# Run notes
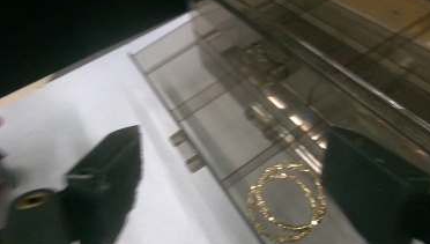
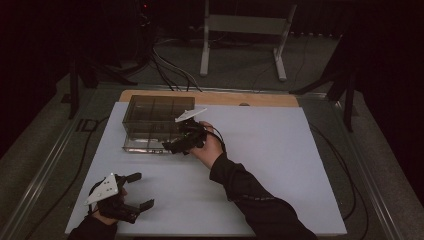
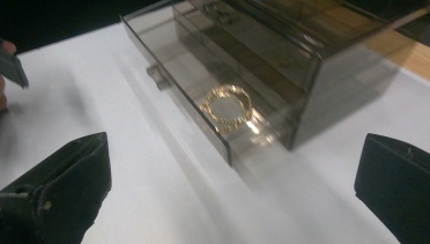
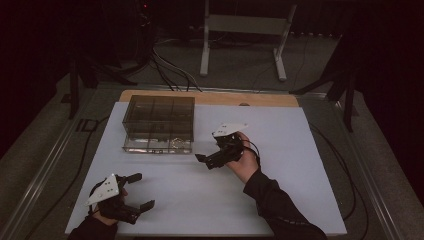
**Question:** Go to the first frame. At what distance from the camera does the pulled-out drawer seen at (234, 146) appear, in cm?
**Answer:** 23.0

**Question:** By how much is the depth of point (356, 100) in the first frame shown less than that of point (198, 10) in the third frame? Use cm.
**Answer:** 15.5

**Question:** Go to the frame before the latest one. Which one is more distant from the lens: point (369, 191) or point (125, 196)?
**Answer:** point (125, 196)

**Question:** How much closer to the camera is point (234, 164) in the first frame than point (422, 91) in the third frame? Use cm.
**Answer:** 6.1

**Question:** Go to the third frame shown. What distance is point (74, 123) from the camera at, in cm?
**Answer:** 27.2

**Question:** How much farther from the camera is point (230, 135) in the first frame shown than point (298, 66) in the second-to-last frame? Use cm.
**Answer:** 5.8

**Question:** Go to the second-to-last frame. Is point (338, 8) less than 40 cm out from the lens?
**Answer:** Yes

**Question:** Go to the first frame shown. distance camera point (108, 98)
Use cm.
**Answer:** 28.7

